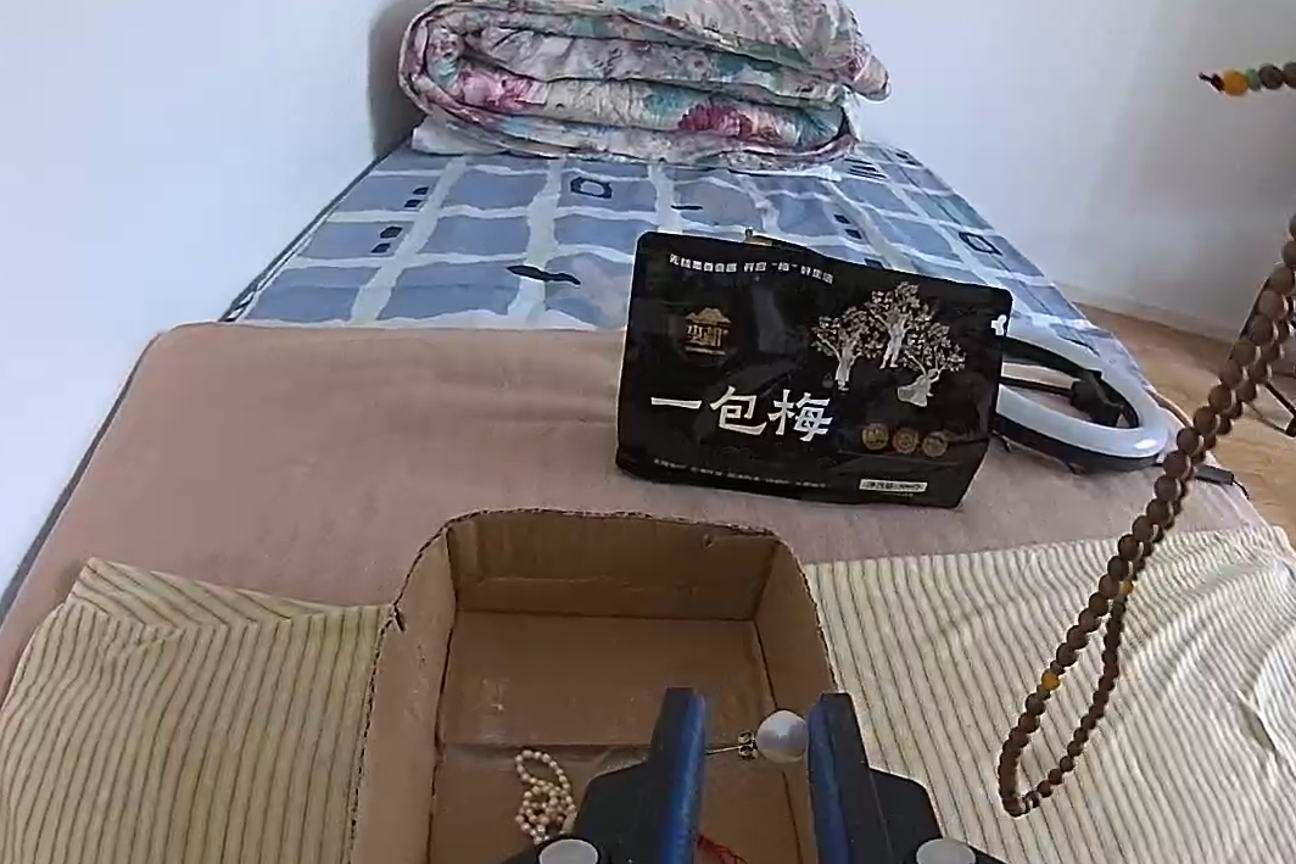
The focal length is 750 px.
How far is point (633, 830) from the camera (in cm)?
8.3
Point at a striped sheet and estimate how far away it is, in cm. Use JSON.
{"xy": [1173, 730], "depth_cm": 38.0}
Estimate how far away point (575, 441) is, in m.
0.481
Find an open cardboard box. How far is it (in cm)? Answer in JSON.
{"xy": [614, 584], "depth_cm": 35.9}
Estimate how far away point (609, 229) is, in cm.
79.5
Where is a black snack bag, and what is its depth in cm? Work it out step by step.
Position in the image: (808, 377)
Edges: (796, 497), (825, 255)
Apparent span = sqrt((825 - 796)**2 + (497 - 255)**2) = 244 px
Real span ~ 15.1 cm
Distance = focal length * real span / apparent span = 750 * 15.1 / 244 = 46.4 cm
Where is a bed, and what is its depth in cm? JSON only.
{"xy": [285, 389], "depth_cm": 45.8}
